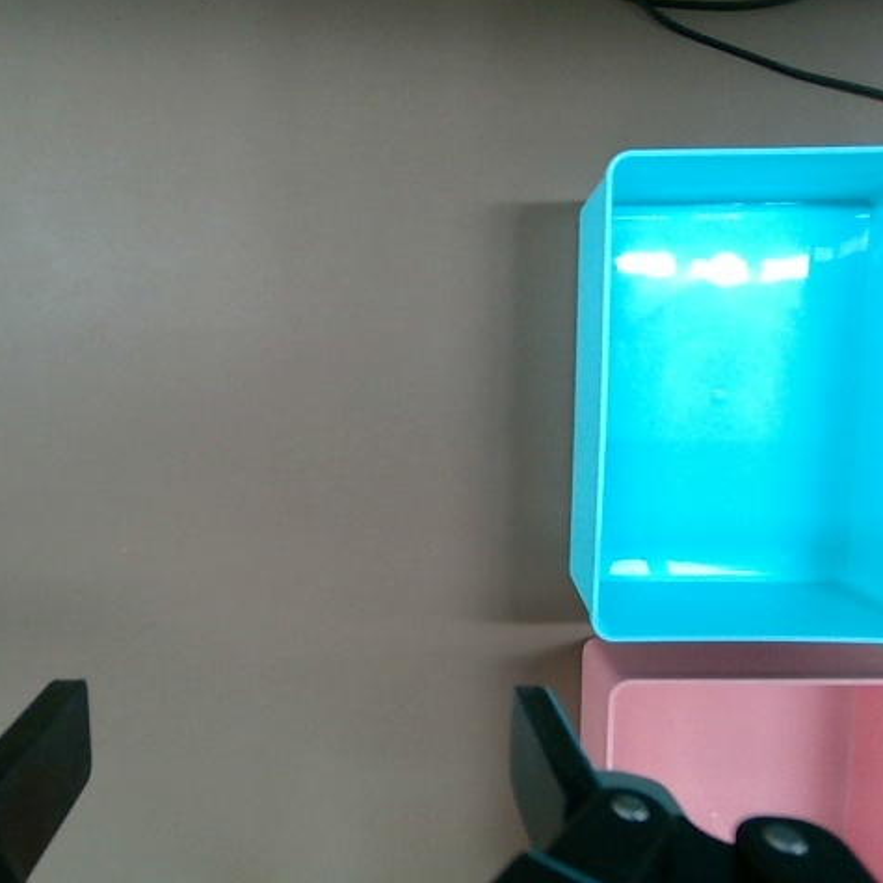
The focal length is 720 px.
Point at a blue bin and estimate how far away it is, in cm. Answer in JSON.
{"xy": [761, 435], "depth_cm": 56.0}
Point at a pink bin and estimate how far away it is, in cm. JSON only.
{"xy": [818, 733], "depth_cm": 58.2}
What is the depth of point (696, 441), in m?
0.563
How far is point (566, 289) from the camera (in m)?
0.553
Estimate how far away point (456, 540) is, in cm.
57.9
